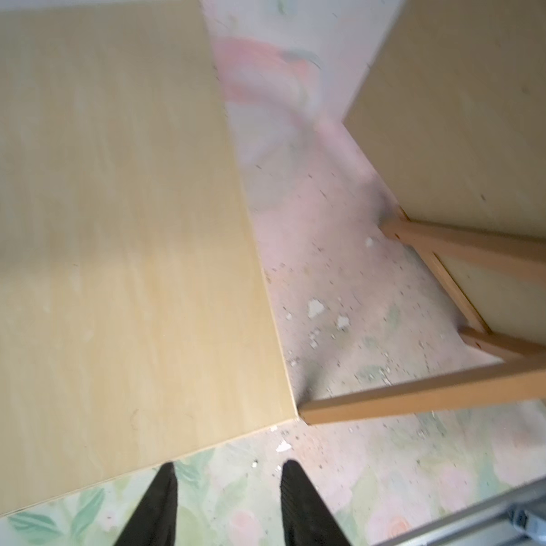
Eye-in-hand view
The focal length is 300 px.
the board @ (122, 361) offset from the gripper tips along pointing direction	17.7 centimeters
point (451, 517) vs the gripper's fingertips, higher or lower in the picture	lower
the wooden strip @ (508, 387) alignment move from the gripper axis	right by 16.5 centimeters / down by 4.0 centimeters
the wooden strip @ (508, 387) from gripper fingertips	18.6 centimeters
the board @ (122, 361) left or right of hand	left
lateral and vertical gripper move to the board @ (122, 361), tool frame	left by 10.5 centimeters / down by 10.3 centimeters
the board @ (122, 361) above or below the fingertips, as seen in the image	above
